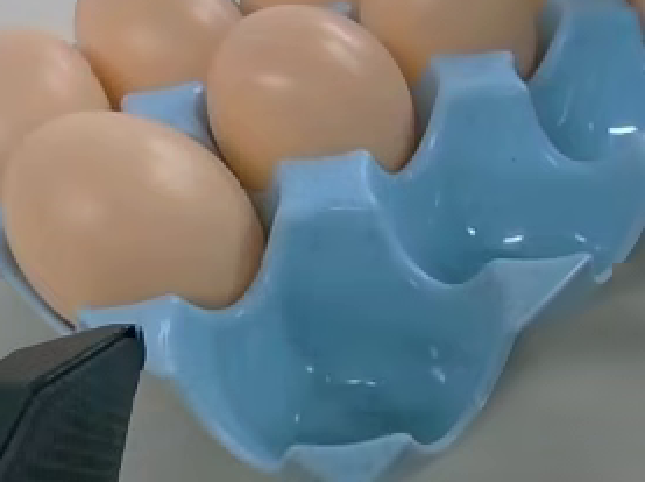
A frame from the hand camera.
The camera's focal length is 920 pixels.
[request] What's the distance from my viewpoint to the spot at (483,383)? Round it. Reply in plain English.
[reply] The depth of the spot at (483,383) is 13 centimetres.
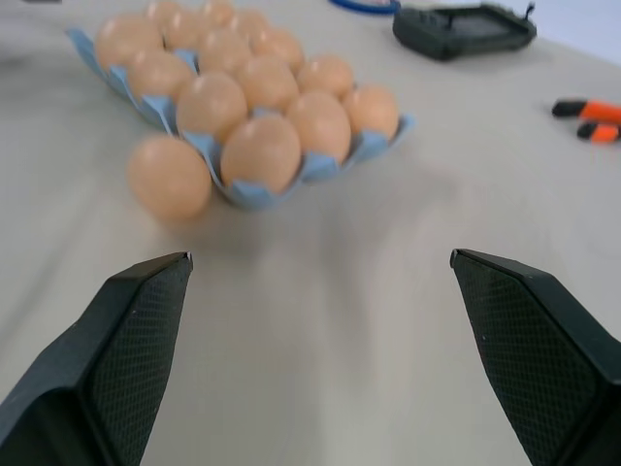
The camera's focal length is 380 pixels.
[request] What's the distance from my viewpoint to the spot at (552,391)? Round it. Reply in plain English.
[reply] The depth of the spot at (552,391) is 6 centimetres.
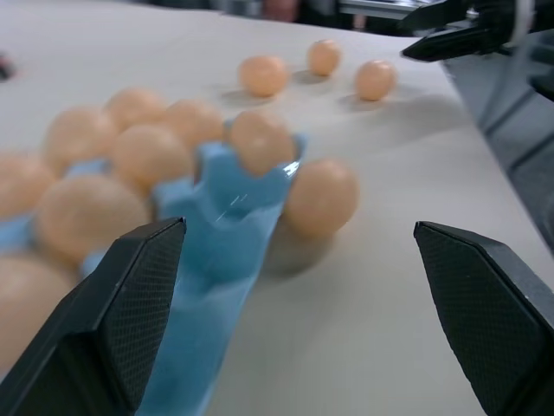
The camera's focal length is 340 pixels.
[request] What's the distance from my viewpoint to the spot at (262,132)? Round it. Reply in plain English.
[reply] The depth of the spot at (262,132) is 19 centimetres.
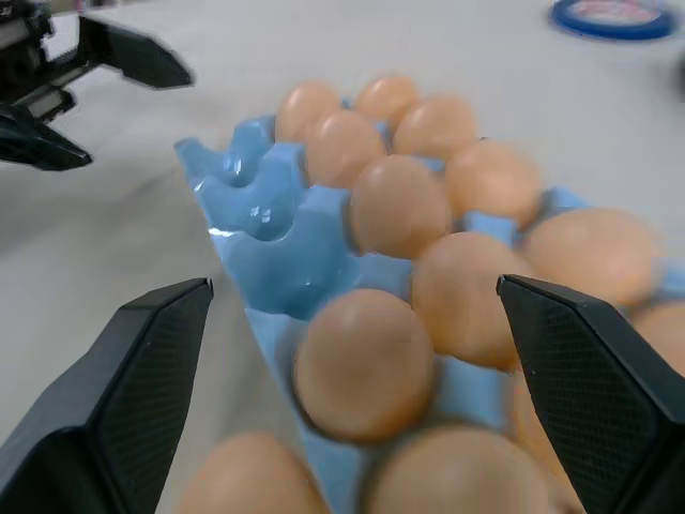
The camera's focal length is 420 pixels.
[request] What's the distance from my viewpoint to the spot at (361,218)? Round it. Reply in plain English.
[reply] The depth of the spot at (361,218) is 16 centimetres.
